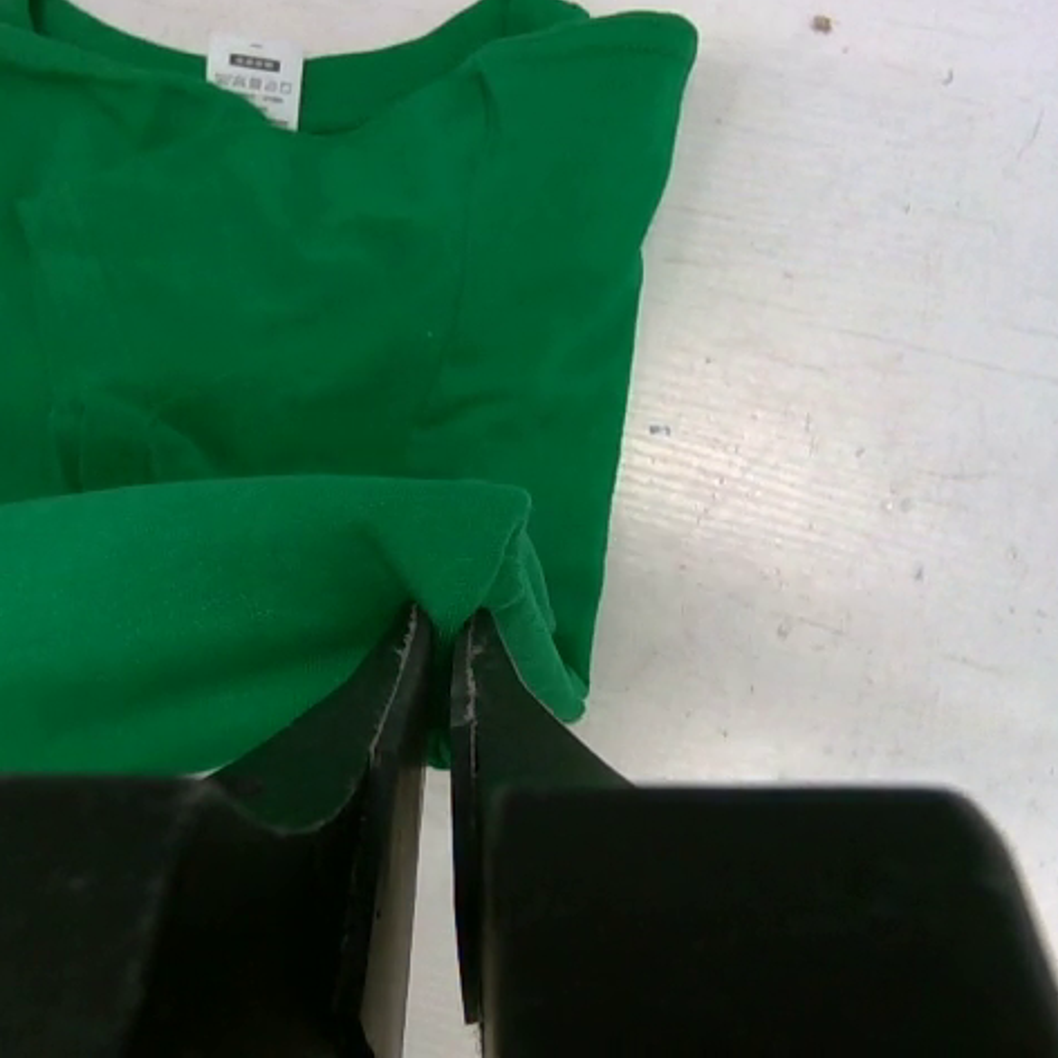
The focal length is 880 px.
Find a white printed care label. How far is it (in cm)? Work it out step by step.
Pixel: (254, 70)
Opposite edges: (207, 76), (301, 87)
Span in the image = √((301 − 207)² + (87 − 76)²) = 95 px
Real span ≈ 3.3 cm
Depth = focal length × real span / span in the image = 880 × 3.3 / 95 = 30.6 cm
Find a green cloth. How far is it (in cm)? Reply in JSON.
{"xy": [290, 384], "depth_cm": 29.3}
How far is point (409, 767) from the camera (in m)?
0.083
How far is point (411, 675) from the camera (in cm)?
11.3
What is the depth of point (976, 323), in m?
0.282
